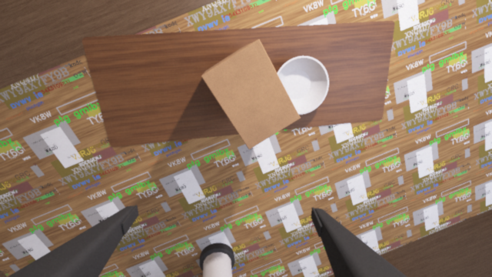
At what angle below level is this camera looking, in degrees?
70
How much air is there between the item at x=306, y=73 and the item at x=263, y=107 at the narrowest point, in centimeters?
0.5
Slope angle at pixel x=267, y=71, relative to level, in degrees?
0
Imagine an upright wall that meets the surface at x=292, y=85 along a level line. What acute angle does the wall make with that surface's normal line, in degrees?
0
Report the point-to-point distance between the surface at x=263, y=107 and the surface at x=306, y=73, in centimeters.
22.6
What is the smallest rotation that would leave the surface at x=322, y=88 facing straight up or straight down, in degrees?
58
